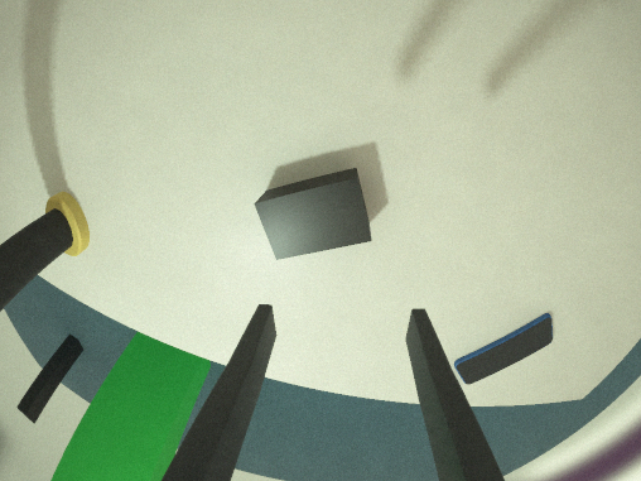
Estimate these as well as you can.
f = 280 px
- Depth reading at the block @ x=314, y=215?
[1] 94.8 centimetres [2] 43.8 centimetres [3] 20.2 centimetres [4] 9.3 centimetres
- 3
- What's the distance from my viewpoint to the phone @ x=506, y=350?
[1] 6.4 centimetres [2] 17.4 centimetres [3] 10.5 centimetres [4] 28.8 centimetres
- 4
- How far back is the spot at x=129, y=421 relative to the spot at x=618, y=200, as seen by the camera?
[1] 17.1 centimetres [2] 34.7 centimetres [3] 70.4 centimetres
- 3
- does the camera sit more than 12 centimetres from the spot at x=540, y=288
[1] Yes [2] No
- 1
- Are the camera and the spot at x=493, y=225 separated by more than 10 centimetres?
[1] Yes [2] No
- 1
- Let me know whether the spot at x=434, y=133 is farther from the camera than 15 centimetres.
[1] No [2] Yes
- 2
